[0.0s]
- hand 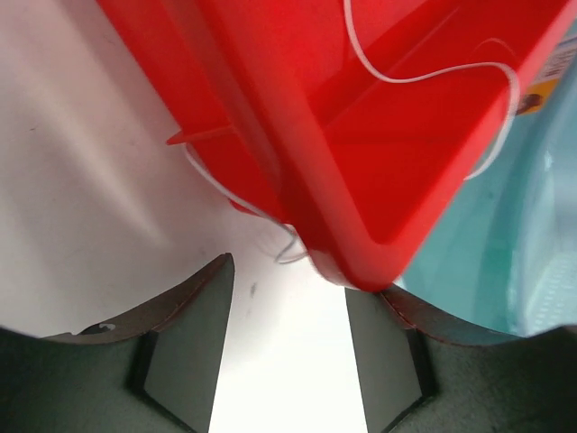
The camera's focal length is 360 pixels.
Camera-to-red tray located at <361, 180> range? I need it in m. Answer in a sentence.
The camera is 0.134 meters from the red tray located at <361, 180>.

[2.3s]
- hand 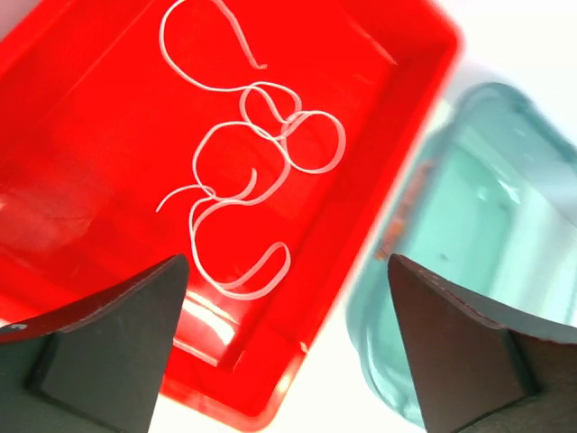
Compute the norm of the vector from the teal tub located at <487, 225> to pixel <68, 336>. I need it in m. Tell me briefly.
roughly 0.522 meters

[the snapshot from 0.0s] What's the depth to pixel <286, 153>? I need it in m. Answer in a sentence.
It's about 0.077 meters away.

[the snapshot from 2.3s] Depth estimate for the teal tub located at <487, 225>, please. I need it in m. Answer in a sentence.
It's roughly 0.475 meters from the lens.

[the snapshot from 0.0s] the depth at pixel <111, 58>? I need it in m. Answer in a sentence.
That's 0.126 meters.

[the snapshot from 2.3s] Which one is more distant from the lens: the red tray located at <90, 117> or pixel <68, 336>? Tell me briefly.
Farther: the red tray located at <90, 117>

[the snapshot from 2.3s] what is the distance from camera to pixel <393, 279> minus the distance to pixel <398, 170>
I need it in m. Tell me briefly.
Something like -0.188 meters.

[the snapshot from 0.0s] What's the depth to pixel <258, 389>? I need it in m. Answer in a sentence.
It's roughly 0.180 meters from the lens.

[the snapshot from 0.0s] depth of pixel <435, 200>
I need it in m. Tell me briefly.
Close to 0.118 meters.

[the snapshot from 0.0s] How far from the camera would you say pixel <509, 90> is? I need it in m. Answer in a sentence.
It's 0.147 meters away.

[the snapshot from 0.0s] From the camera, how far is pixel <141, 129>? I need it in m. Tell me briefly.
Estimated at 0.135 meters.

